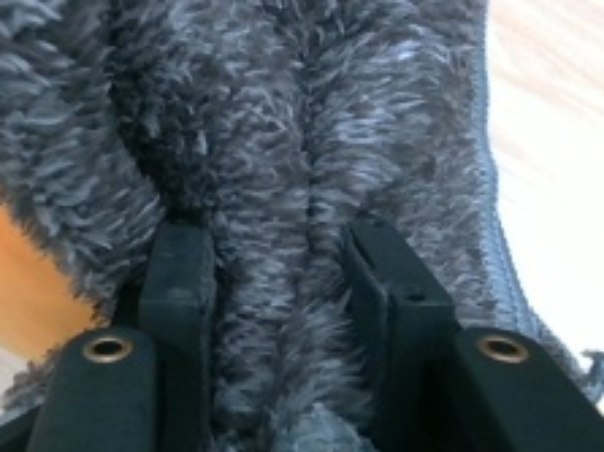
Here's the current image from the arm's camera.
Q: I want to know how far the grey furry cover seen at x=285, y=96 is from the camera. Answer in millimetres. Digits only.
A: 98
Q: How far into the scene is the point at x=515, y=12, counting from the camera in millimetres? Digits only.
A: 281
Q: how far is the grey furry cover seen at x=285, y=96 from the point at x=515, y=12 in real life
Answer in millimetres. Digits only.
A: 221
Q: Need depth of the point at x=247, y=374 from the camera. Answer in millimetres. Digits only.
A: 89
